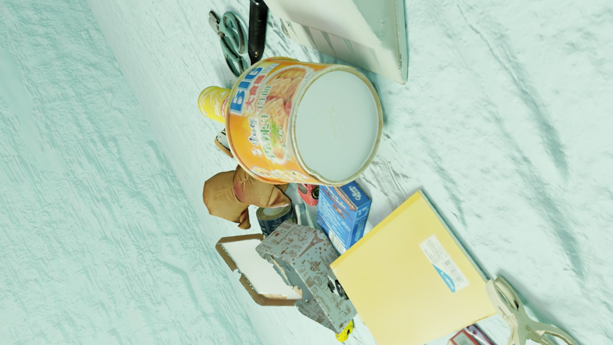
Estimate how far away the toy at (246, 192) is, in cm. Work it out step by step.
Edges: (215, 174), (290, 203)
True size ≈ 15.2 cm
Size in pixels = √((290 - 215)² + (203 - 174)²) = 80 px
Focal length ≈ 440 px
Depth = focal length × true size / size in pixels = 440 × 15.2 / 80 = 83.6 cm
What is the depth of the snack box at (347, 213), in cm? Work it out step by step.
Edges: (344, 185), (343, 252)
True size ≈ 10.1 cm
Size in pixels = √((344 - 343)² + (252 - 185)²) = 67 px
Depth = focal length × true size / size in pixels = 440 × 10.1 / 67 = 66.3 cm
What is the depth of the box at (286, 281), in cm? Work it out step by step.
Edges: (215, 245), (356, 309)
True size ≈ 28.5 cm
Size in pixels = √((356 - 215)² + (309 - 245)²) = 155 px
Depth = focal length × true size / size in pixels = 440 × 28.5 / 155 = 80.9 cm
